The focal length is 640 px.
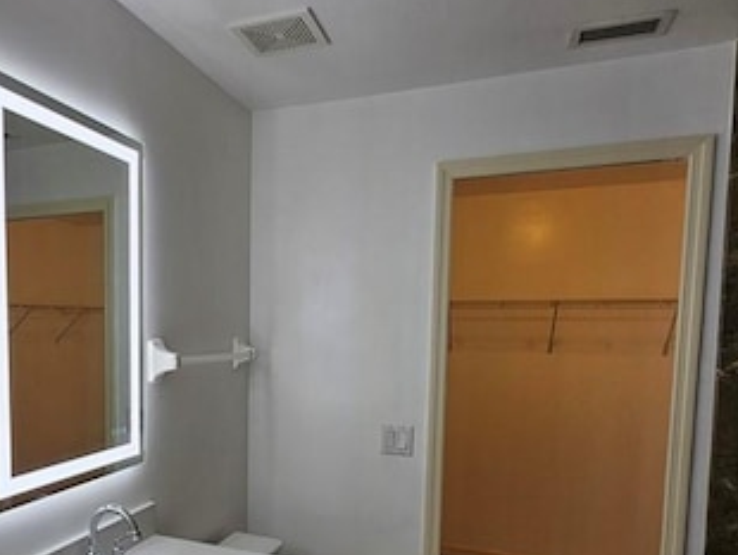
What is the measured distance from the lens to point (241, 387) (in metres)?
2.49

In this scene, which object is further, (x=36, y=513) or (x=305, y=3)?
(x=305, y=3)

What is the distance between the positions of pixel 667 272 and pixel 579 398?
2.67ft

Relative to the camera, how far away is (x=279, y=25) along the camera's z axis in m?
1.94

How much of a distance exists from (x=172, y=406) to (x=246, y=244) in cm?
84

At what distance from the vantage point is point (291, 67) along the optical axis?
7.38 feet

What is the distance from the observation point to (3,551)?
3.86 feet

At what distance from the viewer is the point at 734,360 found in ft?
7.37

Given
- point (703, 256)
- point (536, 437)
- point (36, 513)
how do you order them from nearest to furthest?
point (36, 513)
point (703, 256)
point (536, 437)

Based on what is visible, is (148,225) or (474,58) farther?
(474,58)

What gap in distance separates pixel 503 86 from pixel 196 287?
1.25m

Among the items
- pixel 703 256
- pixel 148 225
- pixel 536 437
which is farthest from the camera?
pixel 536 437

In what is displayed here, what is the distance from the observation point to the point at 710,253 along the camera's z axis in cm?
231

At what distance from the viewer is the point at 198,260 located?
7.00 feet

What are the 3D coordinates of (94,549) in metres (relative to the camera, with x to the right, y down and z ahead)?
(-0.68, 0.67, 1.40)

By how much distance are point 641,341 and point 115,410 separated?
3.23m

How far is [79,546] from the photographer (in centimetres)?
141

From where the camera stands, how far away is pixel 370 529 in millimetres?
2433

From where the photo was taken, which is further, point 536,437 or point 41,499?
point 536,437

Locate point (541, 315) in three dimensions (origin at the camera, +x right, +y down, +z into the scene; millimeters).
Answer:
(958, 270, 4160)

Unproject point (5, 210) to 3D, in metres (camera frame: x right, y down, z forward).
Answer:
(-0.78, -0.15, 1.27)

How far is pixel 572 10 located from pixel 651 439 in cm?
268

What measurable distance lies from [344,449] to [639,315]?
2.25 metres
